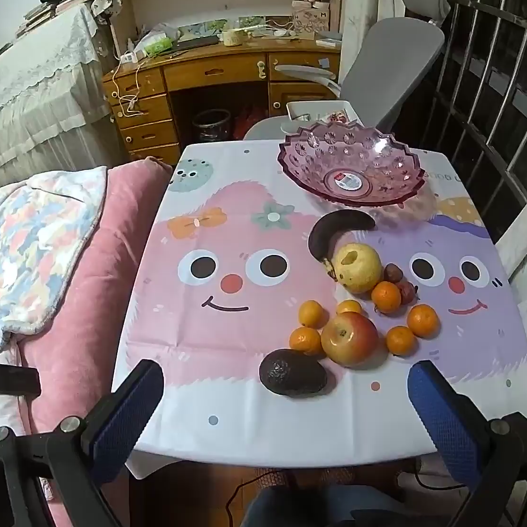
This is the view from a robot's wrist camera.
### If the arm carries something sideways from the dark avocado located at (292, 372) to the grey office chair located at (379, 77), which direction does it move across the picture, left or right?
Right.

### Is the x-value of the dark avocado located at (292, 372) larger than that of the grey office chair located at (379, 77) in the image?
No.

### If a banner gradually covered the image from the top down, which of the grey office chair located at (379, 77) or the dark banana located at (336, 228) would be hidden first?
The grey office chair.

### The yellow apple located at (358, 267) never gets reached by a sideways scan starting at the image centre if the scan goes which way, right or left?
Left.

